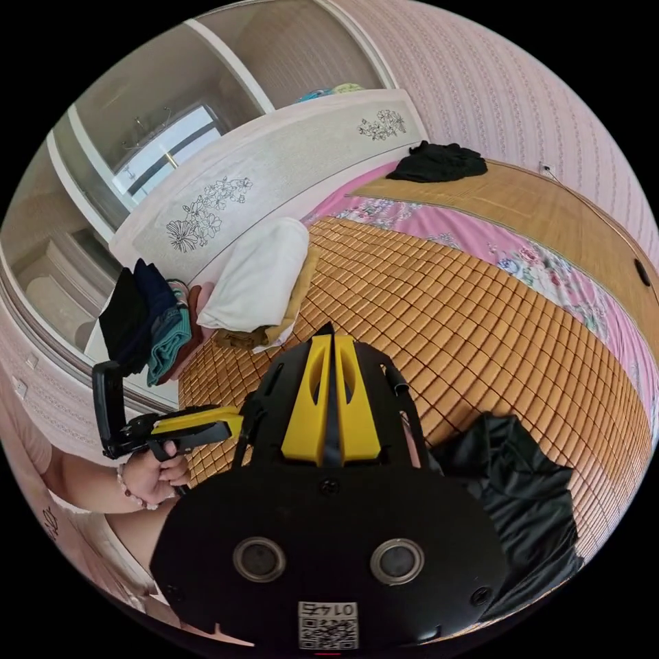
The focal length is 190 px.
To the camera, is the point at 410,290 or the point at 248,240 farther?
the point at 248,240

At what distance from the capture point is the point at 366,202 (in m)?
0.842

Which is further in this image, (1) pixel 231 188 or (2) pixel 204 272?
(2) pixel 204 272

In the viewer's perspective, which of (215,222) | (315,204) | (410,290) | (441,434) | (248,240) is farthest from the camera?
(315,204)

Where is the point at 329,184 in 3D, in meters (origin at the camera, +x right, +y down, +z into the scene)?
(-0.007, -0.910, 0.948)

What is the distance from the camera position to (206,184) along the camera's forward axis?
0.650 meters

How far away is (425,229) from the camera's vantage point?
572 millimetres

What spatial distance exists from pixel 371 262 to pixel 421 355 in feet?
1.138

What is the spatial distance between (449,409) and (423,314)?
0.217 meters

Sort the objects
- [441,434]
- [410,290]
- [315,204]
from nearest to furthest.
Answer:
[441,434] < [410,290] < [315,204]

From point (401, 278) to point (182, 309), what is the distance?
0.744m

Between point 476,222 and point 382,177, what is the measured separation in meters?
0.799

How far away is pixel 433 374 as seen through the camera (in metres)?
0.336

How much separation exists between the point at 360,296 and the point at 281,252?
0.830 ft

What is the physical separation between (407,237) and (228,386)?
76.3 centimetres

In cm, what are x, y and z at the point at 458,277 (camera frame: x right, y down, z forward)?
(32.9, -15.2, 42.1)

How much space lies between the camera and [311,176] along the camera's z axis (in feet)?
2.868

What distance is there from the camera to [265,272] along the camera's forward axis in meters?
0.486

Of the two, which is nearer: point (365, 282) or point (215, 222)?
point (365, 282)

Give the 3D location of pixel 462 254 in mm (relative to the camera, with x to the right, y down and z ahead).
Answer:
(379, -237, 453)

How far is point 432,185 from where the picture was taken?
747 mm

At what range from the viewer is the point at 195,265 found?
873 mm

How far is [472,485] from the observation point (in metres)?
0.207
